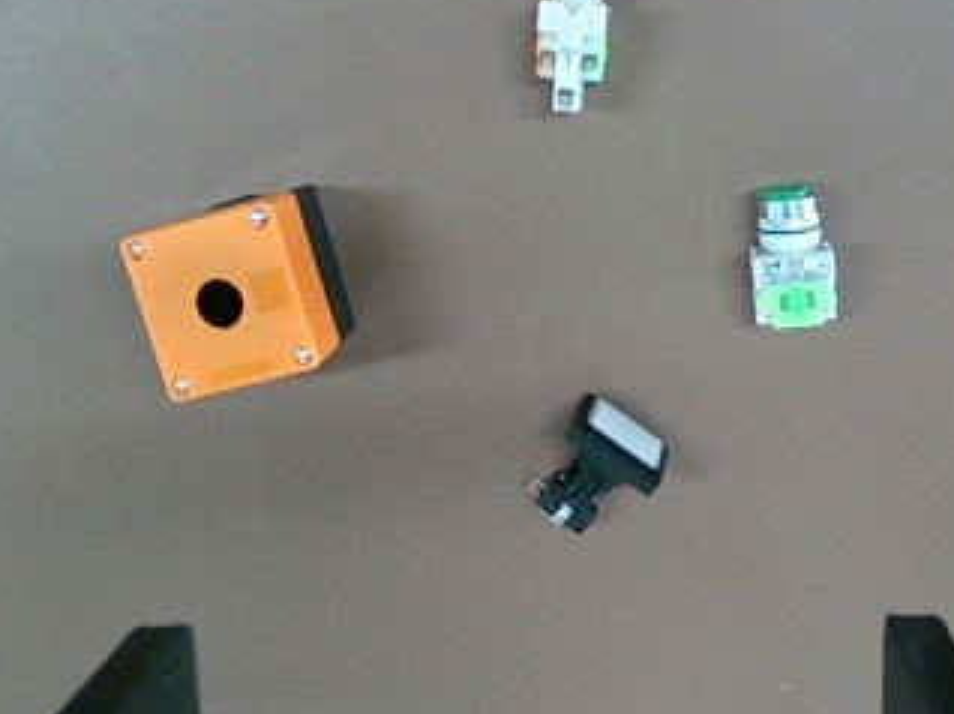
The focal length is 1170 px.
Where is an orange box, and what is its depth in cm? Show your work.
Position in the image: (235, 286)
Endpoints: (145, 324), (338, 267)
Apparent span = sqrt((338 - 145)^2 + (324 - 267)^2) = 201 px
Actual span: about 8.7 cm
Depth = focal length * actual span / apparent span = 1170 * 8.7 / 201 = 50.6 cm
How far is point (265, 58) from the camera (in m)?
0.55
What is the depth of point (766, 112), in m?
0.55
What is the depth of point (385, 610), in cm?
59.4
